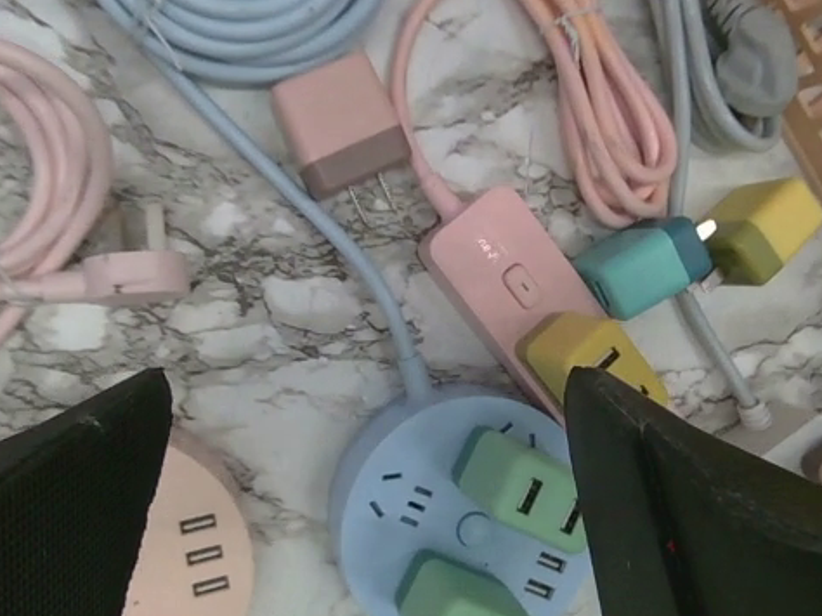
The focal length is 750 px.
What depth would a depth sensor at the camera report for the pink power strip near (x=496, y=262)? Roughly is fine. 30 centimetres
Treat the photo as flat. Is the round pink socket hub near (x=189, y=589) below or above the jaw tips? below
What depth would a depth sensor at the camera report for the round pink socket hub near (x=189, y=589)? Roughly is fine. 27 centimetres
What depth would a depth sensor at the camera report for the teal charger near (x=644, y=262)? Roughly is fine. 30 centimetres
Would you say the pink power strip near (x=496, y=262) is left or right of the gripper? right
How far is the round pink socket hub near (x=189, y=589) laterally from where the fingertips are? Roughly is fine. 7 centimetres to the left
